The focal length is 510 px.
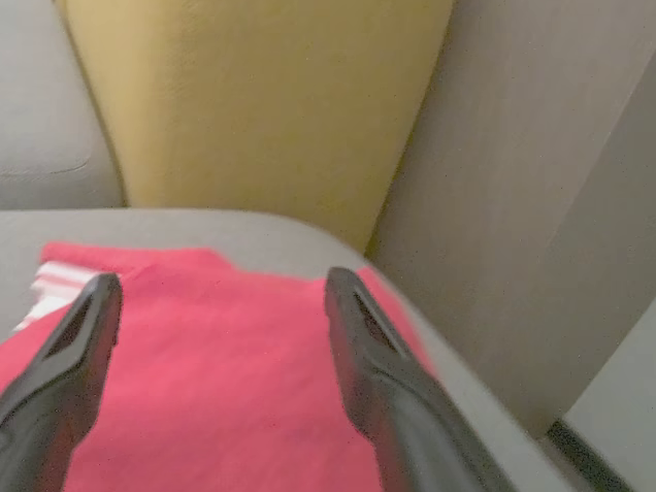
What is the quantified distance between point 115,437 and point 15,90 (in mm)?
576

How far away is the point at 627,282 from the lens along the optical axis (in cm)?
62.3

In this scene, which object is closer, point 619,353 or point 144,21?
point 144,21

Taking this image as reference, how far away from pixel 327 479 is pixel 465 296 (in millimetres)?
421

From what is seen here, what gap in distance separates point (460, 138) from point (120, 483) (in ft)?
1.645

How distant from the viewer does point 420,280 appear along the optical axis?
642 millimetres

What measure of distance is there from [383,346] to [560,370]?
66.9 centimetres

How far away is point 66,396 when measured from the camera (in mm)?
70

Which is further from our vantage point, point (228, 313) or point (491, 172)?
point (491, 172)

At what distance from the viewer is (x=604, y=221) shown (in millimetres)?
520

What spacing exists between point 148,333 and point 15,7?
40.86 inches

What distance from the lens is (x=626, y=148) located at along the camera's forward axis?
0.471 metres

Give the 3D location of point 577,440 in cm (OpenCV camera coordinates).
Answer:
(34.5, 27.7, 80.1)

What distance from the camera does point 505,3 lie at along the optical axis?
1.697 ft

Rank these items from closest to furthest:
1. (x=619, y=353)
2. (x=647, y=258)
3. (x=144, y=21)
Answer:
(x=144, y=21) → (x=647, y=258) → (x=619, y=353)

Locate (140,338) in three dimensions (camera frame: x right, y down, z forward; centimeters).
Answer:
(-7.9, 4.0, 20.5)

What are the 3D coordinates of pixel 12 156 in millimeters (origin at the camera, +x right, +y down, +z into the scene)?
(-316, -92, 462)

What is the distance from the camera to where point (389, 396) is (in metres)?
0.084

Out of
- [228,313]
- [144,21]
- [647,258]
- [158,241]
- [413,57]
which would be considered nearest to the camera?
[228,313]

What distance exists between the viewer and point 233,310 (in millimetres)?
225

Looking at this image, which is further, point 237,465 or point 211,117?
point 211,117

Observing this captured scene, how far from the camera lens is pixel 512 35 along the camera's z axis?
0.517 m

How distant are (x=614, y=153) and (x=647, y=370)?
37.5 cm
